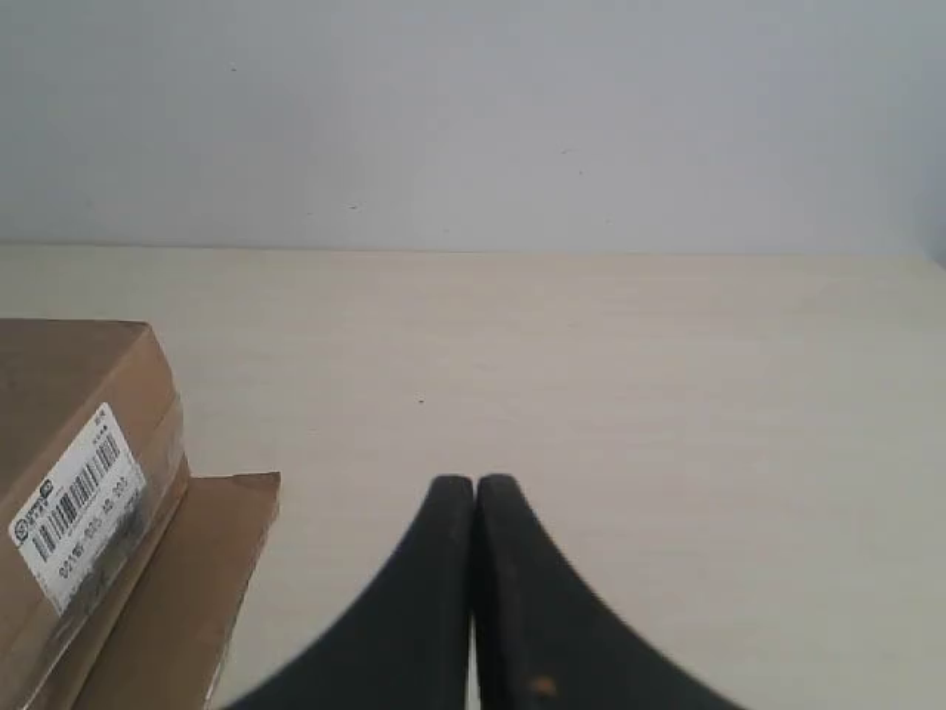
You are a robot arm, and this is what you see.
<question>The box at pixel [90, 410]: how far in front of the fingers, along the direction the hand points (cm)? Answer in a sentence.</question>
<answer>Only counting the approach direction, the box at pixel [90, 410] is forward of the fingertip plane by 17.7cm.</answer>
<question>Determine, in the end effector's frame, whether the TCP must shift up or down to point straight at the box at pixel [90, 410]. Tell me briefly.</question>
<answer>It's down.</answer>
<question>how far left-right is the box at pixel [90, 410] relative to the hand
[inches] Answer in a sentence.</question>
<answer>The horizontal offset in the image from the tool tip to the box at pixel [90, 410] is 6.2in left.</answer>
